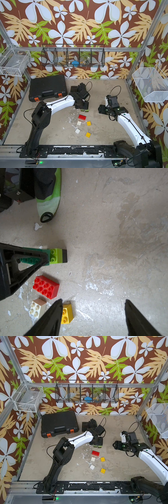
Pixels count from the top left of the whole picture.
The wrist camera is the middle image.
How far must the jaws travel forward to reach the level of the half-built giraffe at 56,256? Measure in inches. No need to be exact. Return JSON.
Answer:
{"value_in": 5}
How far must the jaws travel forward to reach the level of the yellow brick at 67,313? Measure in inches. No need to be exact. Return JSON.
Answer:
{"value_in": 3}
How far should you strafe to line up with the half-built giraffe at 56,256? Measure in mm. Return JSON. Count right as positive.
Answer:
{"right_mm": -78}
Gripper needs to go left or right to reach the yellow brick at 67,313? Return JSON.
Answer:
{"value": "left"}
